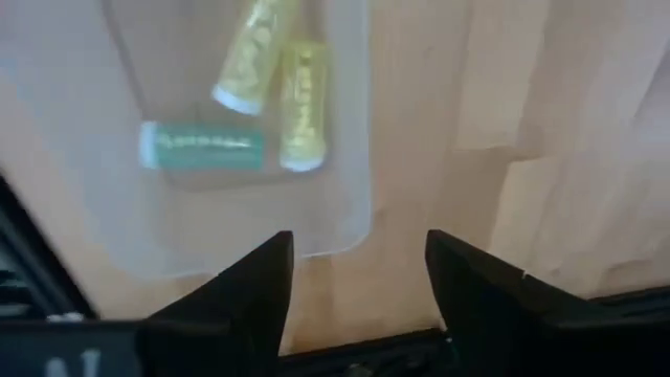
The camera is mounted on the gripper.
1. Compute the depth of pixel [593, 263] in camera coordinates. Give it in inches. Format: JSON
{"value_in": 12.7}
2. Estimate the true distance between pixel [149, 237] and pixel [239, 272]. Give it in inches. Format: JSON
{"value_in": 7.6}
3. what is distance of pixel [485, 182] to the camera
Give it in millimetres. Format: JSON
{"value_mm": 250}
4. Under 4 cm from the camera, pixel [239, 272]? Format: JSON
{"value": false}
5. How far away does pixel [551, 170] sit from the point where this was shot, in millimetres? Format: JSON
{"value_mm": 253}
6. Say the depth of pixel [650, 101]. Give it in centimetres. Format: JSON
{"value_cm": 23.2}
